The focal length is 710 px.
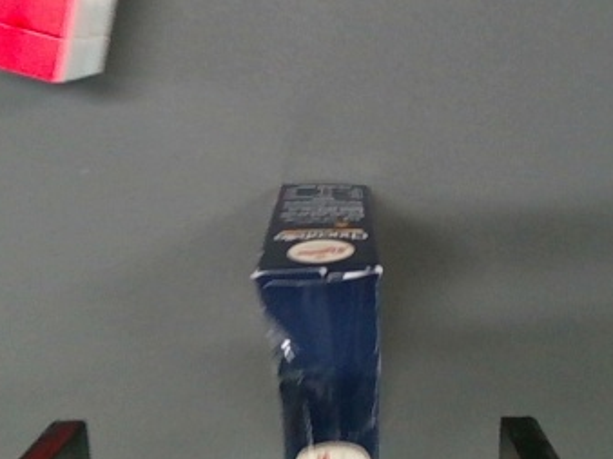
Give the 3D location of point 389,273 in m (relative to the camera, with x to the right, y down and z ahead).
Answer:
(0.040, 0.020, 0.337)

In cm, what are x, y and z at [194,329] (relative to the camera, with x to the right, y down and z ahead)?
(-5.4, 4.8, 35.0)

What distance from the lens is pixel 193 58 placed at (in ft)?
1.012

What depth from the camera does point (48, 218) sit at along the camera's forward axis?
0.338 m

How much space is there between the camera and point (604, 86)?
30.5 centimetres

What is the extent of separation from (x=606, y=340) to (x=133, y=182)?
0.242 meters

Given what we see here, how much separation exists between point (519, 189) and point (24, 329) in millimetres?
250

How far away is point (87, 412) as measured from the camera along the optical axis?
36.8cm

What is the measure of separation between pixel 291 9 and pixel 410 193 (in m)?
0.098

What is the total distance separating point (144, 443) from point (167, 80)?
0.612ft

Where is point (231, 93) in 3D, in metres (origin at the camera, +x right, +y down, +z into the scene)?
(-0.033, -0.061, 0.313)

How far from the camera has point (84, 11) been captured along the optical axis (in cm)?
26.9

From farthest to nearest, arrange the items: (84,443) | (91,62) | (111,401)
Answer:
(111,401) > (91,62) > (84,443)

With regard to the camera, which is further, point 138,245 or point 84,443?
point 138,245

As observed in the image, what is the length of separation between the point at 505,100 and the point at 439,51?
0.037 metres

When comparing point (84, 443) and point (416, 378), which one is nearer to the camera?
point (84, 443)

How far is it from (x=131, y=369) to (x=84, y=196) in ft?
0.296

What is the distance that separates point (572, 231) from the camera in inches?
12.89

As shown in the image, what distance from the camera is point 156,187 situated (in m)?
0.329

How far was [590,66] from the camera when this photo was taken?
302mm

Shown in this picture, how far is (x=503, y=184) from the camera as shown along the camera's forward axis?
0.321 m

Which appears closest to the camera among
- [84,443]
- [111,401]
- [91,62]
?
[84,443]
